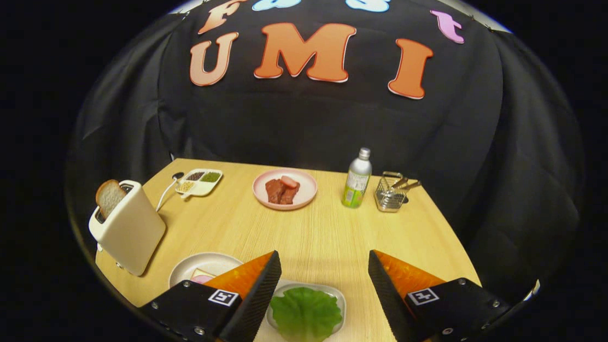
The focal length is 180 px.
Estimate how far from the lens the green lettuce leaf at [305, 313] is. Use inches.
Approximately 8 in.
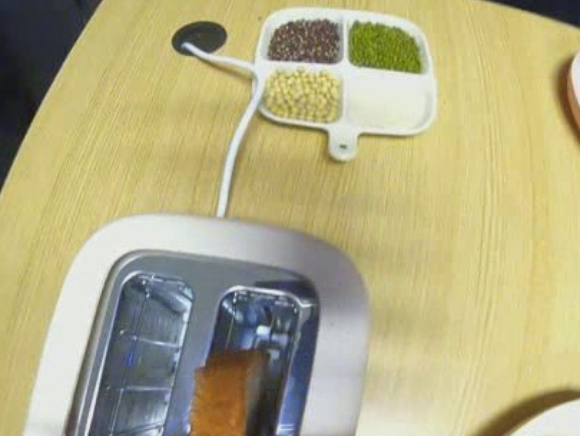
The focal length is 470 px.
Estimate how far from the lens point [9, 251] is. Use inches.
Approximately 14 in.
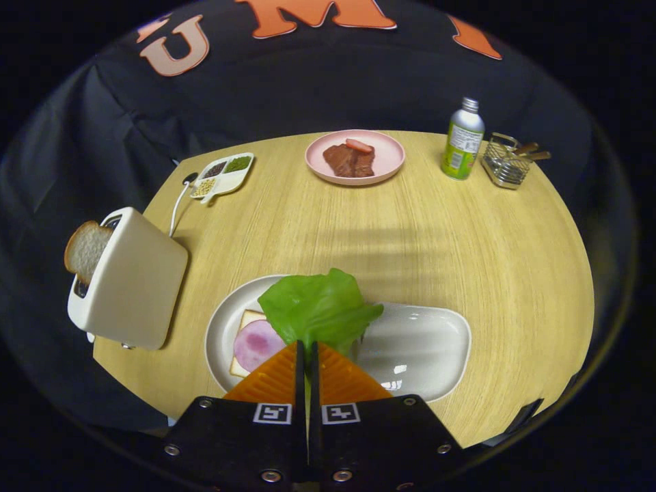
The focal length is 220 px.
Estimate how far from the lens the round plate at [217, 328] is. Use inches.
Approximately 10 in.
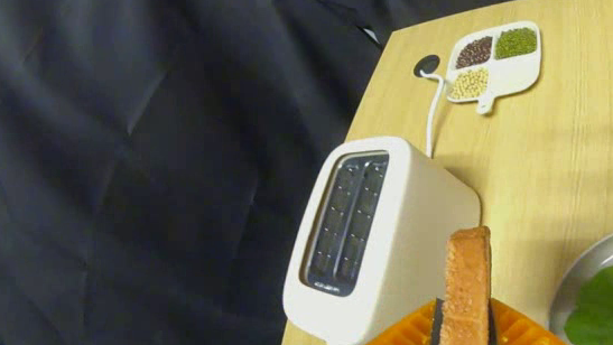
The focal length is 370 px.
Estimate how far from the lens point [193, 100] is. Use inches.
Approximately 35 in.
